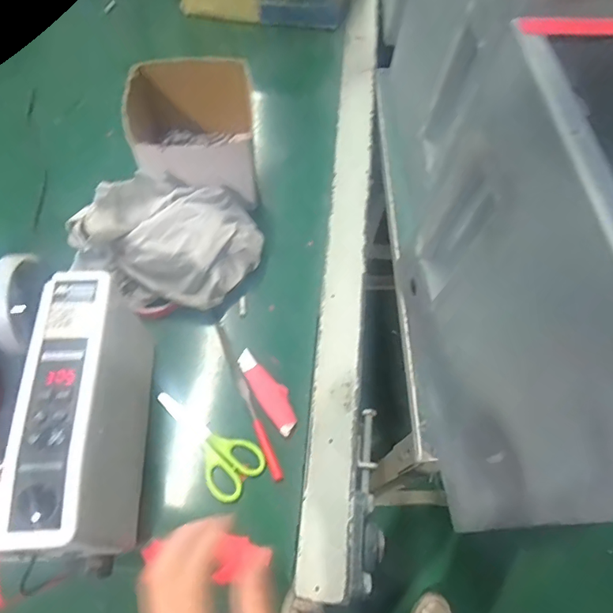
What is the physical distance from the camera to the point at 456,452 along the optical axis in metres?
0.451

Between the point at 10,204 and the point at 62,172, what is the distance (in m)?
0.074

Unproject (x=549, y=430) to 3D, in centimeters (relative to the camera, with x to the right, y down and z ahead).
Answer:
(15.1, 7.8, 30.3)

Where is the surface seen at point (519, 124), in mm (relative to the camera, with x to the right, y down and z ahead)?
(140, -120, 320)

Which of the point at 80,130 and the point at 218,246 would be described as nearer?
the point at 218,246

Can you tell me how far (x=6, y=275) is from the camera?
0.395m

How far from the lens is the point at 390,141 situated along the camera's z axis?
2.227 ft

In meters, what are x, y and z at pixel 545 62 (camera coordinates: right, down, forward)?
(0.152, -0.156, 0.310)

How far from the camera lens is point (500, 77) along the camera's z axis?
1.121 feet

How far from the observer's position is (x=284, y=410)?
50.1 cm

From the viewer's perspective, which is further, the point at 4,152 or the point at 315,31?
the point at 315,31

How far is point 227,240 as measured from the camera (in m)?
0.526

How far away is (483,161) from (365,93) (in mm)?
399

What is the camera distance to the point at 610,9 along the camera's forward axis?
36.9cm

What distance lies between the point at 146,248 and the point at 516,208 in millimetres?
363

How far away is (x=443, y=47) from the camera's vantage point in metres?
0.531

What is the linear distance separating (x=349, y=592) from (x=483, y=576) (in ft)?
2.104

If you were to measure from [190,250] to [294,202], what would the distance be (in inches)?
7.71

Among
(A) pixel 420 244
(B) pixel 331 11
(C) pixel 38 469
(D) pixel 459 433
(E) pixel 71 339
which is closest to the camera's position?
(C) pixel 38 469

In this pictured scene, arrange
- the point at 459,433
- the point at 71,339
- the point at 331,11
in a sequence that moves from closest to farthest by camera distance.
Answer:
the point at 71,339, the point at 459,433, the point at 331,11

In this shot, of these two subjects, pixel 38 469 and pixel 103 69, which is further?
pixel 103 69

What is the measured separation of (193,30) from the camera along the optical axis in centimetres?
78.9

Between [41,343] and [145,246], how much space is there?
0.168m
